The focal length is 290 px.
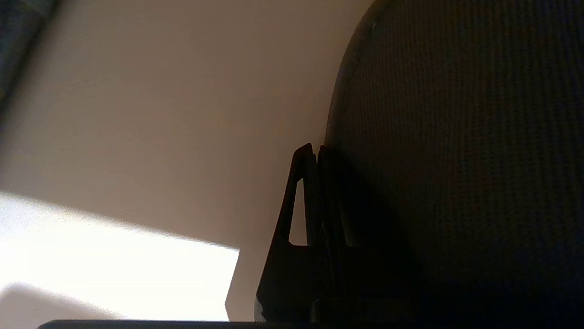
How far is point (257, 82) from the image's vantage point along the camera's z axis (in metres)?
0.110

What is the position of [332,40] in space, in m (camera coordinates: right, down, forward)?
(0.015, -0.047, 0.109)

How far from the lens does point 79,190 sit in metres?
0.114

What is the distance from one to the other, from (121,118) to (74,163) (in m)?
0.026

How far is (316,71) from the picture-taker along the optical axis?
109mm

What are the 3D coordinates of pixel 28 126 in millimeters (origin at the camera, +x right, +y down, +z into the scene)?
(-106, -16, 116)

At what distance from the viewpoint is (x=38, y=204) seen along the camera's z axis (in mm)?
114

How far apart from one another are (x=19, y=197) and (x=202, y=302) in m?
0.084

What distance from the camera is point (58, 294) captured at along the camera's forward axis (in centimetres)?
11.2

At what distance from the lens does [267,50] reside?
4.34 inches

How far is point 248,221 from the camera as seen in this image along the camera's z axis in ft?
0.356

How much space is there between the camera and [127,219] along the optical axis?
11.2 centimetres

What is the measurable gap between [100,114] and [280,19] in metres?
0.079

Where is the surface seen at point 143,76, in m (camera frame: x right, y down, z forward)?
(-0.058, -0.035, 0.113)

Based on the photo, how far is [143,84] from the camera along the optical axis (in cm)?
11.3

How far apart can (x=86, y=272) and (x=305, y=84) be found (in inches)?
4.34

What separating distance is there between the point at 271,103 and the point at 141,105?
5.1cm

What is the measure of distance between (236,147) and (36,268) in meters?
0.092
